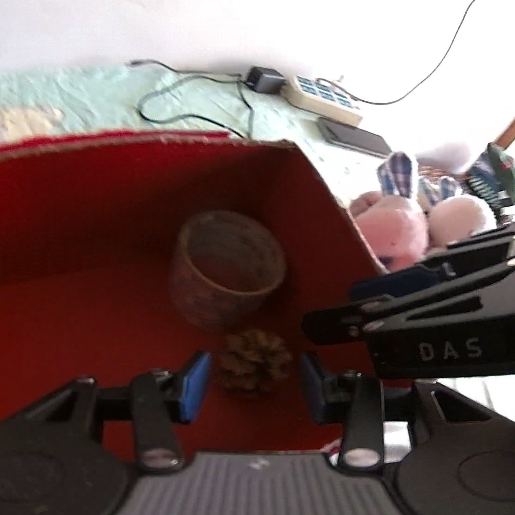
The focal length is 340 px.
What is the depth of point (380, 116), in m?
0.821
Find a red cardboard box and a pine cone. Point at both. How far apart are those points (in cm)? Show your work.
Red cardboard box: pixel (21, 226), depth ≈ 18.7 cm
Pine cone: pixel (254, 360), depth ≈ 23.5 cm
Offset across the image ≈ 18.0 cm
Depth offset = 23.5 − 18.7 = 4.8 cm
Straight-line distance = √(offset across the image² + depth offset²) = √(18.0² + 4.8²) = 18.6 cm
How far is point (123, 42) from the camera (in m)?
0.438
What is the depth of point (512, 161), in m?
0.967
